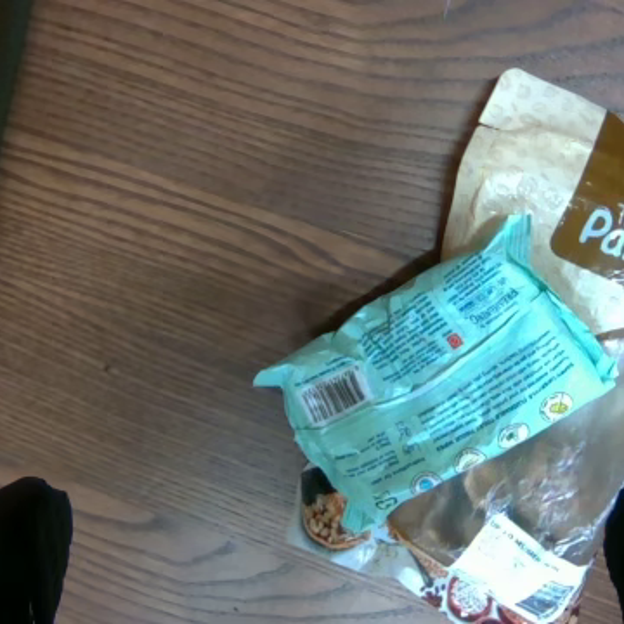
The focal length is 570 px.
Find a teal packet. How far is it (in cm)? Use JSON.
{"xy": [461, 363], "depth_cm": 21.4}
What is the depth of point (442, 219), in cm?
24.9
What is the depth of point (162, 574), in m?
0.290
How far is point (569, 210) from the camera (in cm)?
21.2
